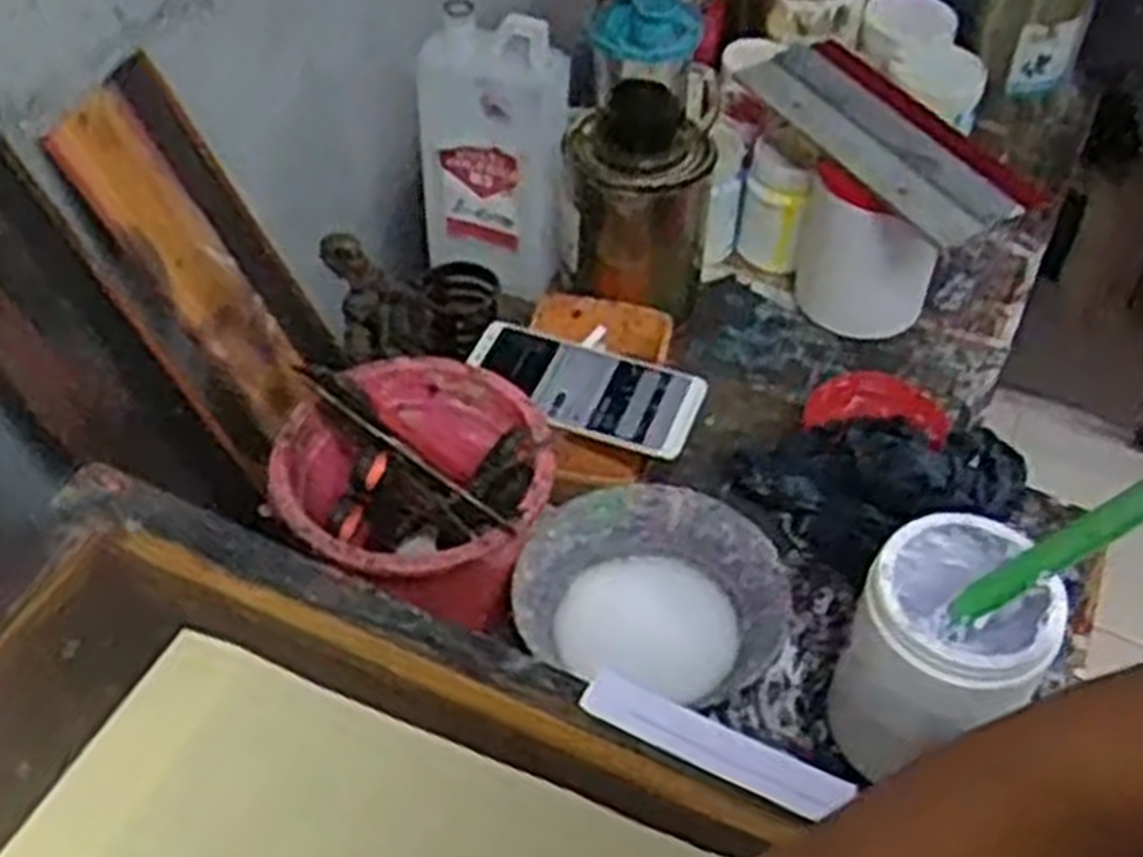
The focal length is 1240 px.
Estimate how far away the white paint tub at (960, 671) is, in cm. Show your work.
Endpoints: (918, 518), (916, 757)
True size: about 13.1 cm
Size in the image = sqrt((918 - 916)^2 + (757 - 518)^2) = 239 px
Distance from the camera = focal length * true size / size in the image = 1240 * 13.1 / 239 = 68.0 cm
